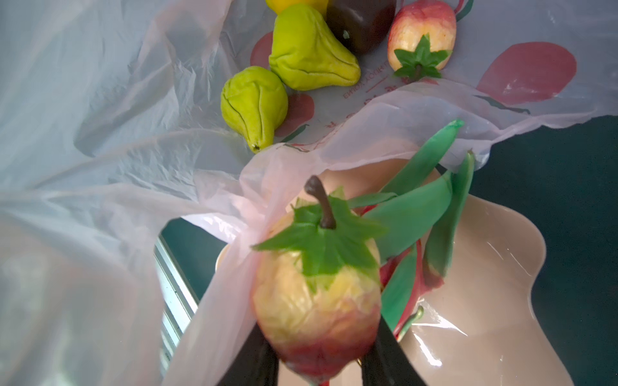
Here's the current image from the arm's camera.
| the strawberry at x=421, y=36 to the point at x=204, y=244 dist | 32 cm |
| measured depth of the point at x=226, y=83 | 23 cm |
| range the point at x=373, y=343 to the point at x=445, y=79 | 23 cm |
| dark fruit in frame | YES |
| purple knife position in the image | not visible |
